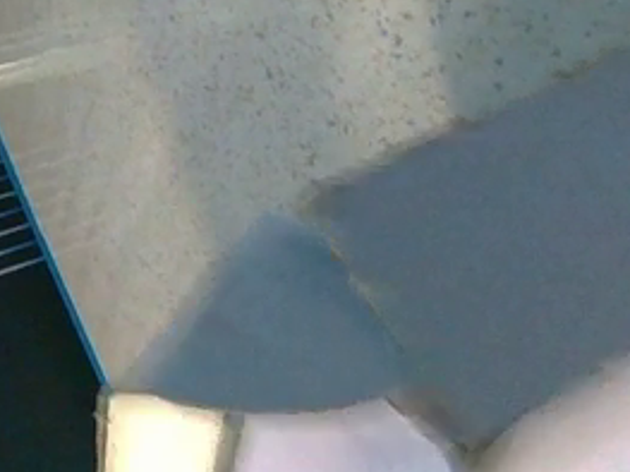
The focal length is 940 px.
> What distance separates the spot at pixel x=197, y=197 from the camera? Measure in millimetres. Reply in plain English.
The spot at pixel x=197, y=197 lies at roughly 470 millimetres from the camera.
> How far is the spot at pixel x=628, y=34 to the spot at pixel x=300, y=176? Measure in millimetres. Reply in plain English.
distance from the spot at pixel x=628, y=34 to the spot at pixel x=300, y=176 is roughly 170 millimetres
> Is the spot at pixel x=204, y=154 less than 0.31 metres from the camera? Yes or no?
No
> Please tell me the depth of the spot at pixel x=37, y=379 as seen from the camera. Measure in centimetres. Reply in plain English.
The camera is separated from the spot at pixel x=37, y=379 by 81.2 centimetres.
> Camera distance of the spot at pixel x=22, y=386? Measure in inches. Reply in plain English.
Along the camera's viewing axis, the spot at pixel x=22, y=386 is 31.7 inches out.
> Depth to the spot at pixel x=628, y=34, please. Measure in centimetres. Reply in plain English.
The distance between the lens and the spot at pixel x=628, y=34 is 22.4 centimetres.
